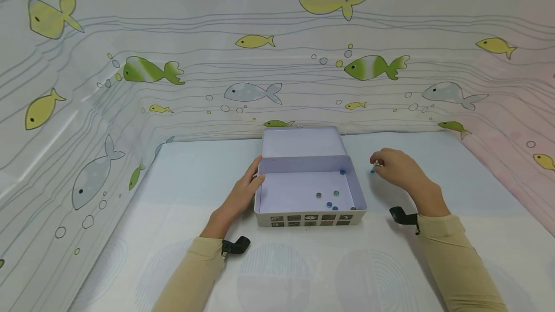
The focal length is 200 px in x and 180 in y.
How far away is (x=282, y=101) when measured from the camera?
61.3cm

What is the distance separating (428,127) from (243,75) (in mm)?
639

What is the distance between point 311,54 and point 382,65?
0.20 m

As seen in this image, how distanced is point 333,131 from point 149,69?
1.786 feet

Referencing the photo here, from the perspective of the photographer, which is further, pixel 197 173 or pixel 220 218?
pixel 197 173

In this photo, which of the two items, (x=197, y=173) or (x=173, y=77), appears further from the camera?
(x=197, y=173)

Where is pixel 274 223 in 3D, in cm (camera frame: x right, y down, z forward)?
(-1.5, 17.4, 46.8)

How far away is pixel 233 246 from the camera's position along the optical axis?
1.357 ft

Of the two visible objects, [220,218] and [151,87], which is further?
[151,87]

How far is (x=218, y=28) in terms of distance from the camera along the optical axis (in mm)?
447

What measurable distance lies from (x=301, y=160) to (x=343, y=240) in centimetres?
24.5

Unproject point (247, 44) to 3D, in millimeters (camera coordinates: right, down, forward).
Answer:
(-80, -292, 480)

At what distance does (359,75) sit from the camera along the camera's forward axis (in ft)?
1.81

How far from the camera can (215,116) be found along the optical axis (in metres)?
0.64

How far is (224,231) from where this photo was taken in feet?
1.40

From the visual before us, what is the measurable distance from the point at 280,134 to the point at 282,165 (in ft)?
0.41

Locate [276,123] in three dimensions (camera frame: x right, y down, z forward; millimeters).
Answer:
(-18, -121, 678)

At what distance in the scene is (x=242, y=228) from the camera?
478 mm

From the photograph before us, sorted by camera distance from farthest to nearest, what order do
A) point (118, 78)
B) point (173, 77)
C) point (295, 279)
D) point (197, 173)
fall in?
1. point (197, 173)
2. point (173, 77)
3. point (118, 78)
4. point (295, 279)

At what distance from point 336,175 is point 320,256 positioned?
0.799ft

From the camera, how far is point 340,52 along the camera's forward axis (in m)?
0.51

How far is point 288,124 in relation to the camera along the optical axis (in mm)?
685

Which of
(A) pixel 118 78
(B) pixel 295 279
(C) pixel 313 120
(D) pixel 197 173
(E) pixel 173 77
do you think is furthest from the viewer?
(C) pixel 313 120
